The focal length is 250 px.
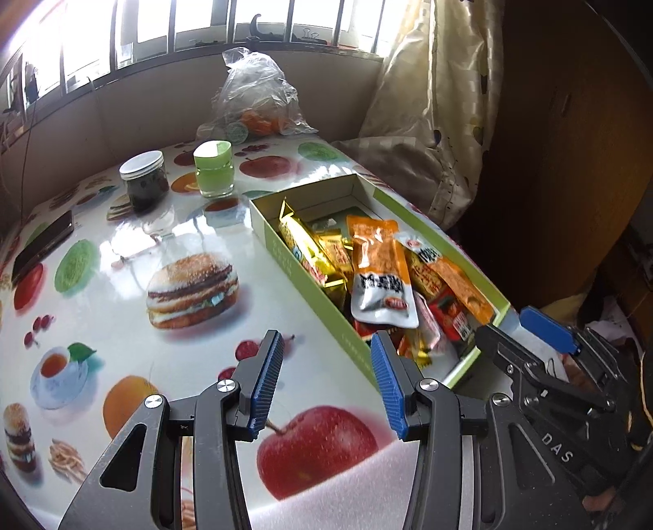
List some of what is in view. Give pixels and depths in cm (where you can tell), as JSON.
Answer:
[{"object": "dark jar", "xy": [143, 179], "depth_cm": 25.8}, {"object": "table", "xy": [122, 326], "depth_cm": 17.0}, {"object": "snack packets", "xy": [379, 277], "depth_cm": 19.8}, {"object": "clear plastic bag", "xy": [257, 102]}, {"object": "shallow green box", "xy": [310, 285], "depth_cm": 19.3}, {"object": "green jar", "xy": [213, 169], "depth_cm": 27.5}]

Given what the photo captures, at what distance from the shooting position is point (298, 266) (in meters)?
0.196

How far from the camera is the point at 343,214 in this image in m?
0.297

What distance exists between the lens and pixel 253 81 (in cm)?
34.3

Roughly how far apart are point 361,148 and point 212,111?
39.6cm

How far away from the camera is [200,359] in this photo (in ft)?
0.555

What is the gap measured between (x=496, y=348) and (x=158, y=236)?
1.102 feet

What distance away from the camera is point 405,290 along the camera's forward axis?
0.653ft

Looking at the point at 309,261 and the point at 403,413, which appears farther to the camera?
the point at 309,261

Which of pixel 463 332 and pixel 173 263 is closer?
pixel 463 332

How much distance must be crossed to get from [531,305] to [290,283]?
938mm

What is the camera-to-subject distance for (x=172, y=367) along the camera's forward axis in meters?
0.160

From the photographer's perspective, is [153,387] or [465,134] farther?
[465,134]

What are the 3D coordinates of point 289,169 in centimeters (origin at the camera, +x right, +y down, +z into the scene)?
(-5.4, -16.4, 36.8)

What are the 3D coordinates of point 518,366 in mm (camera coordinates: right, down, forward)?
(104, 50, 98)

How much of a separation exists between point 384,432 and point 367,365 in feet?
0.175

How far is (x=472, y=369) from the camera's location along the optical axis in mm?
183

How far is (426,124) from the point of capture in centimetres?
56.1
